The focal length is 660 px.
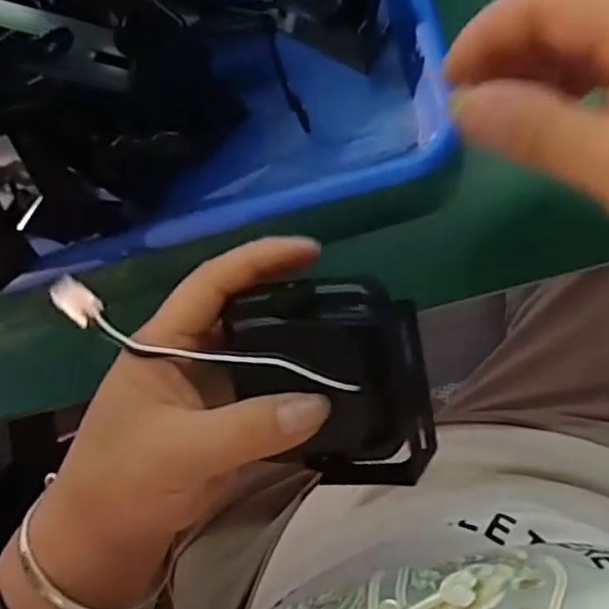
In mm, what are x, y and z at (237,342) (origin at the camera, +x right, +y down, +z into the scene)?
(-23, 14, 252)

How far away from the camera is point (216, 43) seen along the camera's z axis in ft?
1.049

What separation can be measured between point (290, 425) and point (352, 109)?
6.42 inches

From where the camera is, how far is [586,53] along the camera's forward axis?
17.9cm

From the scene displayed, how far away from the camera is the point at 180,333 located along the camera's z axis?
25.3 cm

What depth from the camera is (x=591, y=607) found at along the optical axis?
0.203 meters

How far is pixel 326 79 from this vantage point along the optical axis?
322 mm

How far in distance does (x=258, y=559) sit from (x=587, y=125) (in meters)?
0.393

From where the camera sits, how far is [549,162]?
0.188 m

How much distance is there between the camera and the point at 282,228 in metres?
0.337

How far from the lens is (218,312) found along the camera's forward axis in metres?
0.255

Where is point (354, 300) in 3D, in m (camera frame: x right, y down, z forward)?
(0.020, -0.001, 0.240)

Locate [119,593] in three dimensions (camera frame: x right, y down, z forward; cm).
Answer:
(-7.1, 11.6, 27.2)

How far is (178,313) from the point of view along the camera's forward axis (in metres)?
0.251
